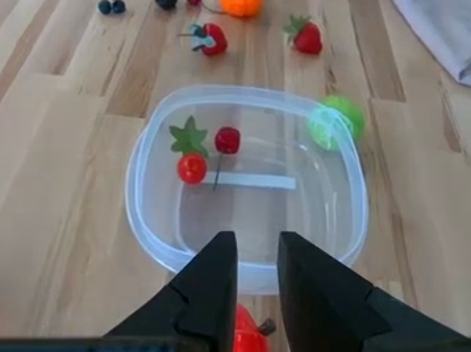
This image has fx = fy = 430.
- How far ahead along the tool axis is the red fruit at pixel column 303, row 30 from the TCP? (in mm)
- Approx. 401 millimetres.
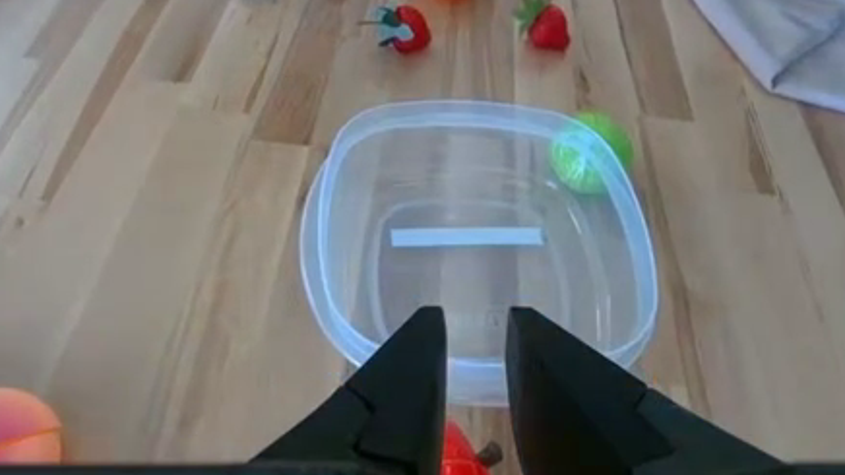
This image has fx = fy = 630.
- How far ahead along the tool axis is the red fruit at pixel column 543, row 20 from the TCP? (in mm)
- Approx. 397 millimetres.
